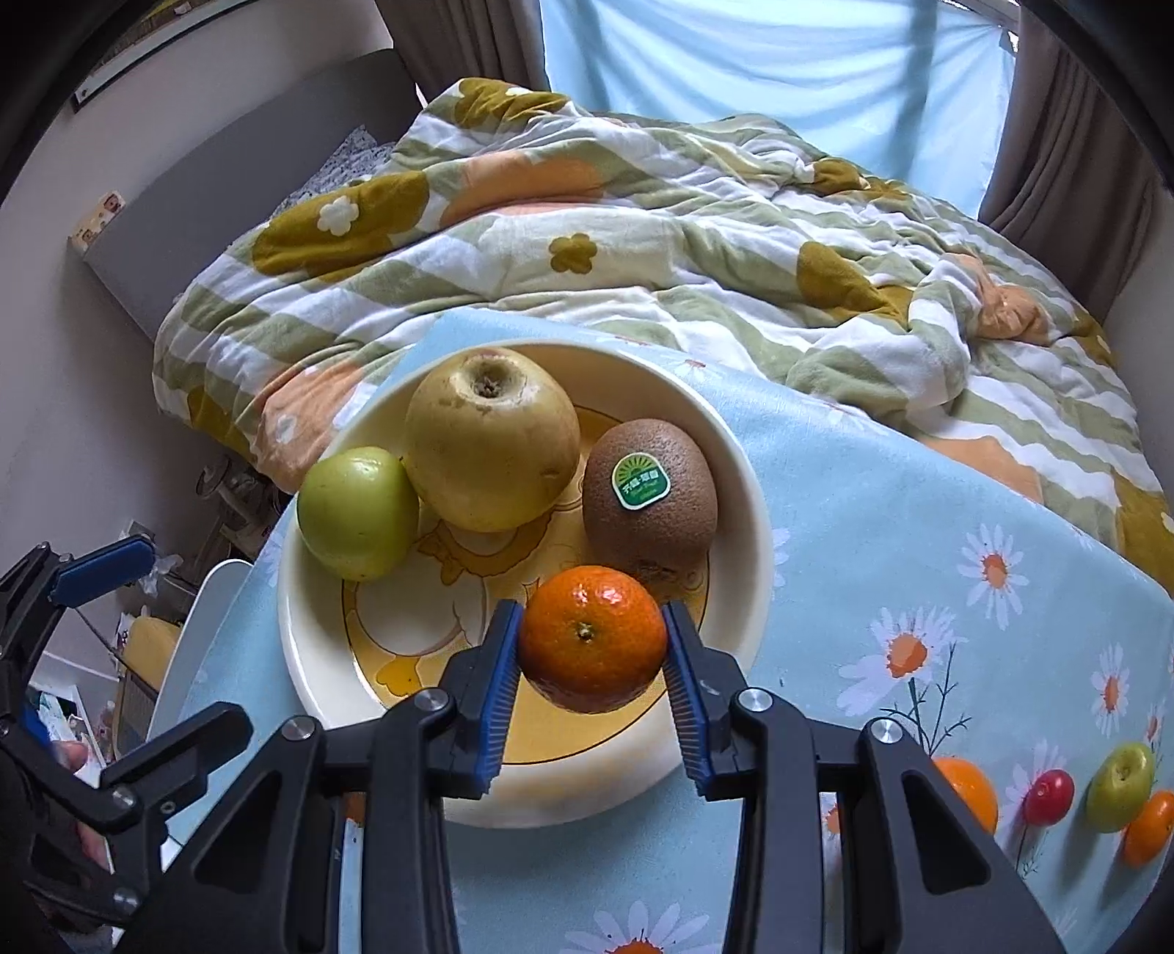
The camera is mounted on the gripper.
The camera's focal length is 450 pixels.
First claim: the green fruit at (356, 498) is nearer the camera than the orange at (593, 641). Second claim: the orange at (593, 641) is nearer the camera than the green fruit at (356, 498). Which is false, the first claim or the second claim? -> the first claim
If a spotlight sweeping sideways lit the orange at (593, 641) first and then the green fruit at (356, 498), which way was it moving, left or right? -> left
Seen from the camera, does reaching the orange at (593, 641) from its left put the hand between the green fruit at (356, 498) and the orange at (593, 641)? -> yes
